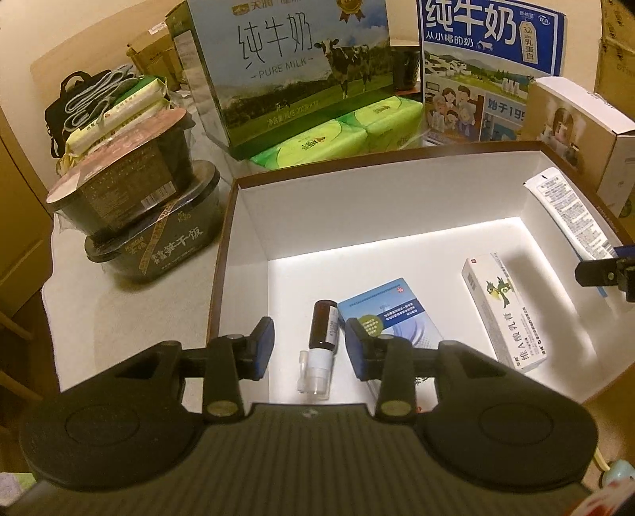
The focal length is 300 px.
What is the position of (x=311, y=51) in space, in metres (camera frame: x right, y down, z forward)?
(0.002, -0.236, 0.294)

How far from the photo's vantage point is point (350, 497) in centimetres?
3.6

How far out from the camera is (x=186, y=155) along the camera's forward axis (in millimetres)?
327

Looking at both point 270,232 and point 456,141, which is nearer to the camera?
point 270,232

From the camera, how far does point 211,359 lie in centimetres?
8.3

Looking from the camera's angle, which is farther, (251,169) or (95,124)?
(95,124)

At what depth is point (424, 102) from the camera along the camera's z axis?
0.432 meters

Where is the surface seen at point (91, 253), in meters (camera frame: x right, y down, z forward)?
(-0.274, 0.003, 0.298)

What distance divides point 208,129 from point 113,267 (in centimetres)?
22.0

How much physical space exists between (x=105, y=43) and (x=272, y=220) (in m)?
1.271

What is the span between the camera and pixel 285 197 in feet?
0.910

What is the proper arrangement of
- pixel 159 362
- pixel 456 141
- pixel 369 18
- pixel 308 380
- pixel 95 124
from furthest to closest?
1. pixel 95 124
2. pixel 456 141
3. pixel 369 18
4. pixel 308 380
5. pixel 159 362

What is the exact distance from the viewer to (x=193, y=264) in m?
0.364

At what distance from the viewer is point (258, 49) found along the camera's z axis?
10.25 inches

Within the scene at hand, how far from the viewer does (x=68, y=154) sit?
24.28 inches

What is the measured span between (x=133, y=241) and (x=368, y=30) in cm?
40.4

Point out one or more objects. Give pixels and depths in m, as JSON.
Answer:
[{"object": "blue-and-white medicine carton", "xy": [391, 314], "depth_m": 0.229}]

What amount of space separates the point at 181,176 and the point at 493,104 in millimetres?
442
